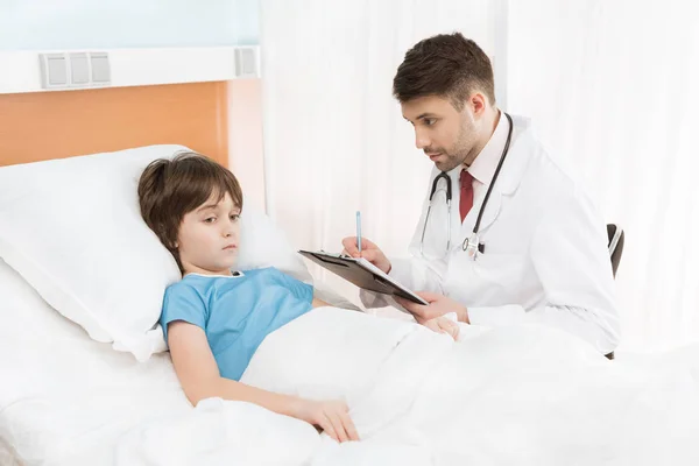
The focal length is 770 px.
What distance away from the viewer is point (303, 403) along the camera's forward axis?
1.37 meters

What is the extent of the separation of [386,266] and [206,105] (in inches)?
30.2

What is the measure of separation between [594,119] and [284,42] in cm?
99

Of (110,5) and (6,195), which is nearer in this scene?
(6,195)

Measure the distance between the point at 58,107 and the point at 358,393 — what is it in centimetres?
115

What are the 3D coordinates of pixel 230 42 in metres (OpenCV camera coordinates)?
(-0.38, -0.60, 2.43)

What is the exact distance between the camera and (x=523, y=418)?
1193 millimetres

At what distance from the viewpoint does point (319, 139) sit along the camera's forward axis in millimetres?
2500

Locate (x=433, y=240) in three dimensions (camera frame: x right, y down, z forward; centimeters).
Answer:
(23, 2, 209)

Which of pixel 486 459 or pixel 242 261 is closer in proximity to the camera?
pixel 486 459

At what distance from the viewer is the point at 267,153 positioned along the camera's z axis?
2.53 meters

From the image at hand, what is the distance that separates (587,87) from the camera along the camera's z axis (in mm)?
2328

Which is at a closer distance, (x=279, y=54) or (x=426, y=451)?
(x=426, y=451)

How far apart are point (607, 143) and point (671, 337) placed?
0.64 m

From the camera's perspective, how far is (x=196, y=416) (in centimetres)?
125

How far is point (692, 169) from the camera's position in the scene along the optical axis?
2.29m

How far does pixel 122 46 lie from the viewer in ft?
6.91

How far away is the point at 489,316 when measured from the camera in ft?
5.75

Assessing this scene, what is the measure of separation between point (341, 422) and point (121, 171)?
2.76 feet

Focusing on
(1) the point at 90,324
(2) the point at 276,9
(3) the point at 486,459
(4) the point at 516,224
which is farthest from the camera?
(2) the point at 276,9

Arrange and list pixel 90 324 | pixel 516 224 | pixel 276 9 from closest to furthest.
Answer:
pixel 90 324 → pixel 516 224 → pixel 276 9

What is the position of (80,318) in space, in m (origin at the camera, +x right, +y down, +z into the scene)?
(-0.54, 0.17, 1.54)

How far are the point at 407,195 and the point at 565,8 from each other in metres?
0.74
